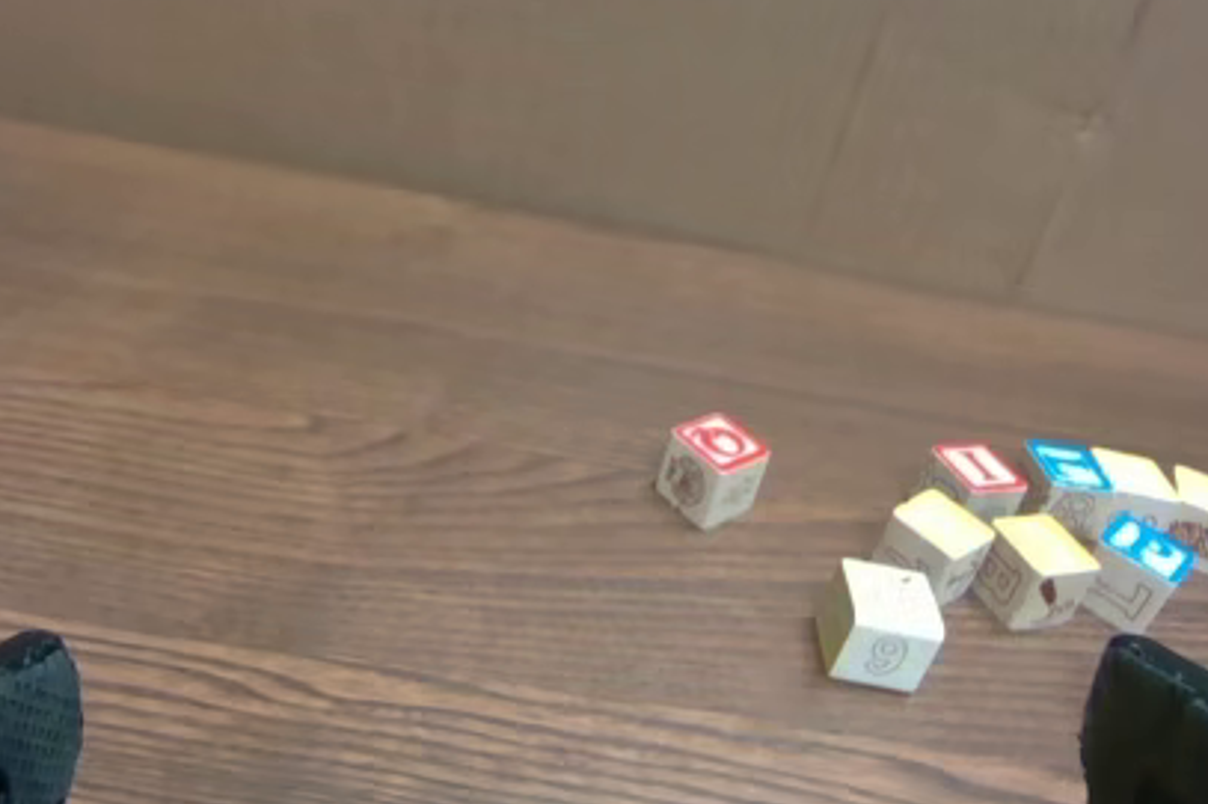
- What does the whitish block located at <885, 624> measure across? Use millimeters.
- Somewhere near 41 mm.
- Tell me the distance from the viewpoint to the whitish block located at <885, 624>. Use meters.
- Its depth is about 0.312 m.
